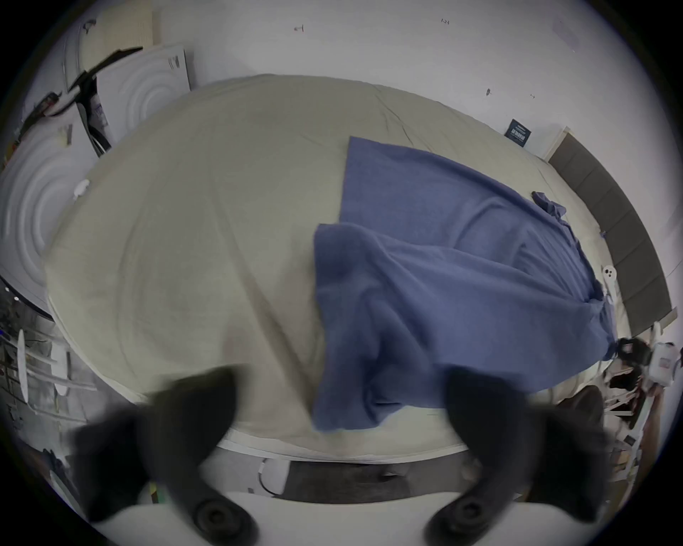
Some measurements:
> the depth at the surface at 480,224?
approximately 22.2 centimeters
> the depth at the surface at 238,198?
approximately 19.2 centimeters
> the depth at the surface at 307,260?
approximately 17.1 centimeters
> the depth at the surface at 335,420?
approximately 12.0 centimeters
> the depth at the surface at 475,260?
approximately 19.3 centimeters
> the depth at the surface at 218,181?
approximately 20.2 centimeters
